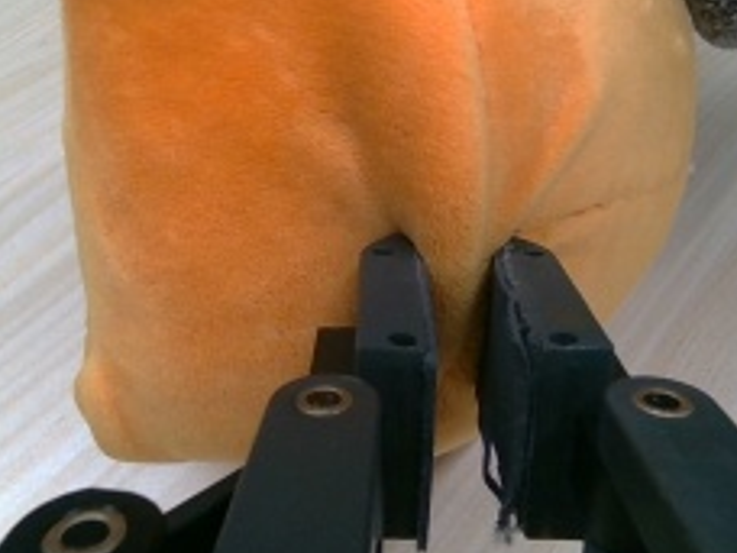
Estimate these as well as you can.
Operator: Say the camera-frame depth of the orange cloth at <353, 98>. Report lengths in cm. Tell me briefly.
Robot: About 9.2 cm from the camera.
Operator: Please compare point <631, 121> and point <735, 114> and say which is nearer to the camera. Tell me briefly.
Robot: Closer: point <631, 121>
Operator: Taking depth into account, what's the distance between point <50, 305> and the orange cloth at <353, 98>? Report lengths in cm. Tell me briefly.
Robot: 14.1 cm or so.
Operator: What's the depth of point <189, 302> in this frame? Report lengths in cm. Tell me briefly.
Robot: Roughly 10.0 cm from the viewpoint.
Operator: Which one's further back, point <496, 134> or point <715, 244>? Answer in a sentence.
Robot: Point <715, 244>, it's more distant.
